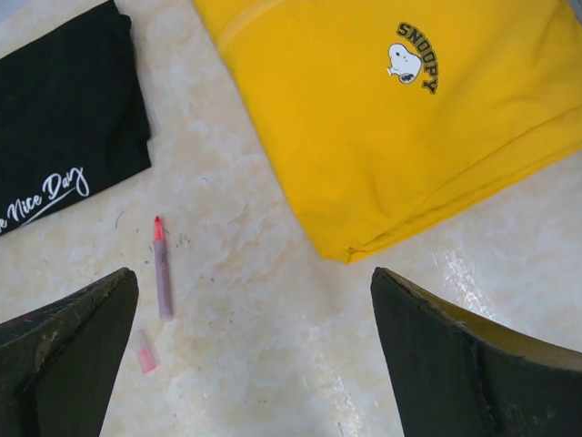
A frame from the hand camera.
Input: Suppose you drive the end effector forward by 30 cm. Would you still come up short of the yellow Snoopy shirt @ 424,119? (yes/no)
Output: No
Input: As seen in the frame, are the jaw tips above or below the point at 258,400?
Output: Above
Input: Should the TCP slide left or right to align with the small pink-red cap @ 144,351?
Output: Left
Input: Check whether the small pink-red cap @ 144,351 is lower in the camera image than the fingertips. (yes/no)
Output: Yes
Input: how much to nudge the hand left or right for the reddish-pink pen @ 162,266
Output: Left: 9.7 cm
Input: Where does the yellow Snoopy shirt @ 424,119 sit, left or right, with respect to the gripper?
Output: Right
